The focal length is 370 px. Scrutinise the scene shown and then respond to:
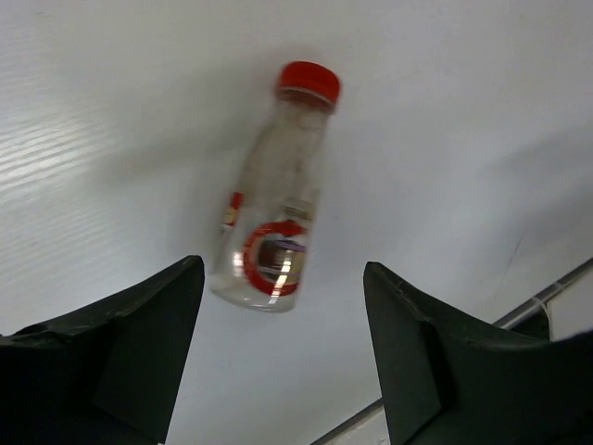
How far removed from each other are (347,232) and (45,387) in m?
0.24

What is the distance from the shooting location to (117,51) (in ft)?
0.66

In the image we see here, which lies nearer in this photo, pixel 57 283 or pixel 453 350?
pixel 453 350

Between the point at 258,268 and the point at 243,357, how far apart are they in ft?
0.34

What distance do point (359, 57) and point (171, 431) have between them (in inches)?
11.97

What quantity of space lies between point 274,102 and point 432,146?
0.14 m

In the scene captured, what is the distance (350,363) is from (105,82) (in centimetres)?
28.2

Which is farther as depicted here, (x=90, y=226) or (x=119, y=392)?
(x=90, y=226)

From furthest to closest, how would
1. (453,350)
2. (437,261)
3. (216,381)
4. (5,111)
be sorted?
(437,261), (216,381), (5,111), (453,350)

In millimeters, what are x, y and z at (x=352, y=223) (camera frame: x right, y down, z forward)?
(44, -2, 289)

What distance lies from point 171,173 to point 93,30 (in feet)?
0.28

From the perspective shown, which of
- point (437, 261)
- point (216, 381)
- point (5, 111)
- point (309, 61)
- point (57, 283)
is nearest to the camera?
point (5, 111)

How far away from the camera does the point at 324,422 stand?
1.067ft

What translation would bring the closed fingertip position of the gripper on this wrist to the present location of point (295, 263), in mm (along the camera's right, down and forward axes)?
(5, 5, 63)

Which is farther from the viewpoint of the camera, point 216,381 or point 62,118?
point 216,381

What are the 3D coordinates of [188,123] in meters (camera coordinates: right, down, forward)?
(-0.066, -0.063, 0.223)

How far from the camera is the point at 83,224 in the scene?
0.21 m

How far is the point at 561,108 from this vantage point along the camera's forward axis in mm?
362

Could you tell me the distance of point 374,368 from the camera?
335mm

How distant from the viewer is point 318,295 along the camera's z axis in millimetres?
291

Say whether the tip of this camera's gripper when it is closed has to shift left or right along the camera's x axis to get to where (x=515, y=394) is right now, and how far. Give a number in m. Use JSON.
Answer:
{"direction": "right", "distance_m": 0.037}

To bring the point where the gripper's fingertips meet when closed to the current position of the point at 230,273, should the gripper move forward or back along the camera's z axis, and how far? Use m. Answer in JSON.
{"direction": "forward", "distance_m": 0.059}

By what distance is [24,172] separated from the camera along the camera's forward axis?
0.20 meters

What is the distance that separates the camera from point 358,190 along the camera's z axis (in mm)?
284

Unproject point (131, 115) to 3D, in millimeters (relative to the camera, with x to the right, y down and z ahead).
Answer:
(-96, -64, 210)

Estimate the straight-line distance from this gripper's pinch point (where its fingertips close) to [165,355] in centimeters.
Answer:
5.7

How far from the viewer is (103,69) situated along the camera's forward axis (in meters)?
0.20
